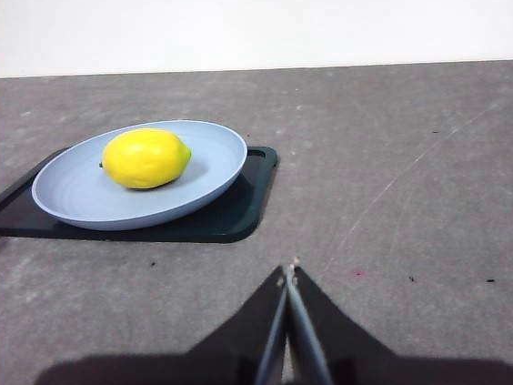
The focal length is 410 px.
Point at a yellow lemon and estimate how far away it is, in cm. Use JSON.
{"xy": [145, 157], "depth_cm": 37.2}
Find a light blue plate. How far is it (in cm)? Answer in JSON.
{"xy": [71, 194], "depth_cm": 39.8}
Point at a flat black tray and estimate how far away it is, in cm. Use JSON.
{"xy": [236, 213], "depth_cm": 36.8}
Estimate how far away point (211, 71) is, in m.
0.782
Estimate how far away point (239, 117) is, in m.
0.575
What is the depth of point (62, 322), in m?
0.282
